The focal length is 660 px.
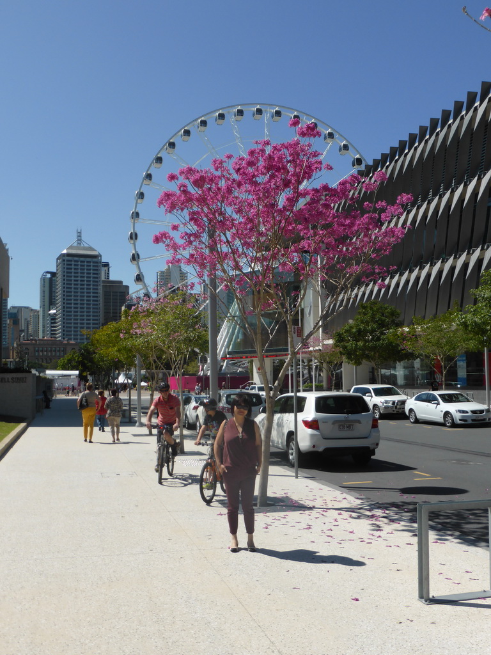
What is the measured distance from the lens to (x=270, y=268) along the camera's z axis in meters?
10.2

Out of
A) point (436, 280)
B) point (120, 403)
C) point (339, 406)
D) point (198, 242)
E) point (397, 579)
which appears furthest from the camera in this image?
point (436, 280)

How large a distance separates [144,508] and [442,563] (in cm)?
416

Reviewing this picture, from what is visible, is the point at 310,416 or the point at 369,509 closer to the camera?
the point at 369,509

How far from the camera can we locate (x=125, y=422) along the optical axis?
2958cm

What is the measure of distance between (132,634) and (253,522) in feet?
7.46

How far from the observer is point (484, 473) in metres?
12.6

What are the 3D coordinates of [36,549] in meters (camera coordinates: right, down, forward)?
(-2.15, 2.28, 6.79)

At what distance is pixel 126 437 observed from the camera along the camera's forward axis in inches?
840

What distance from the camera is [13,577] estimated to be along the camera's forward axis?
5828 millimetres

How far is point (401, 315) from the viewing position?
4694 centimetres

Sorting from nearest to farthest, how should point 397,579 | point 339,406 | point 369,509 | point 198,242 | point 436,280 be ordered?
point 397,579 < point 369,509 < point 198,242 < point 339,406 < point 436,280

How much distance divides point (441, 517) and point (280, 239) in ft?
15.2

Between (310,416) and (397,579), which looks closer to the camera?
(397,579)

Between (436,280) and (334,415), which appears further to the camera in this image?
(436,280)

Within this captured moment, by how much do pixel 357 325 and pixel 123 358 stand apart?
1651 cm

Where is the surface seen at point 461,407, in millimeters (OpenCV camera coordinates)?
(8093, 2985, 24812)

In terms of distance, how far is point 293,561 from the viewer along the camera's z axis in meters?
6.33

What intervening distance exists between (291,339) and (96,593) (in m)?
5.67

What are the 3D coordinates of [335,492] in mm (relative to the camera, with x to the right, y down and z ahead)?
(1423, 2617, 10477)

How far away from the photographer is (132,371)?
2216 inches

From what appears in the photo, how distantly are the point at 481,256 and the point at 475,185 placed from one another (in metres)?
4.38

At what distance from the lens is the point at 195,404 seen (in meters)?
24.9
